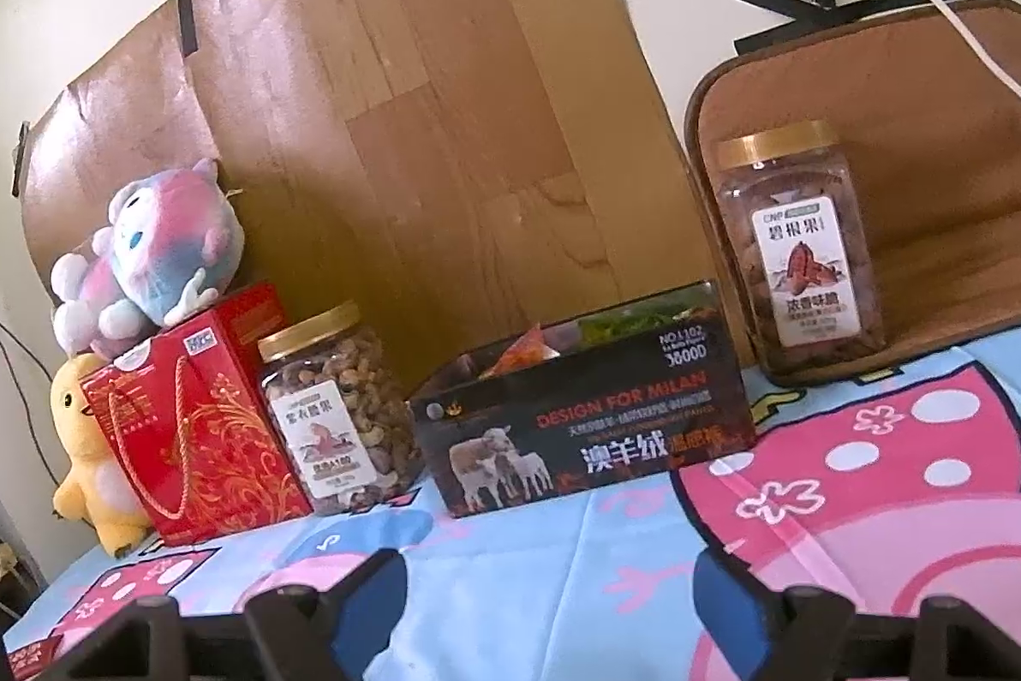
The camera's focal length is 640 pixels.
Question: Which of the cashew jar at (342,412) and the pecan jar at (800,253) is at the front, depth-wise?
Answer: the pecan jar

Question: how long is the thing, the open black box at (586,416)
Measure in meters.
Answer: ~0.197 m

Question: The pink-blue plush at (145,262) and the open black box at (586,416): which of them is farther from the lens?
Answer: the pink-blue plush

Question: How far is the cartoon-pig cloth from where the picture was taken? Measure in meters.
Answer: ~0.242 m

Question: Quick check: how far is the pink-blue plush at (145,262) from the brown mat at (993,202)? Measure in meters.
Answer: ~0.731 m

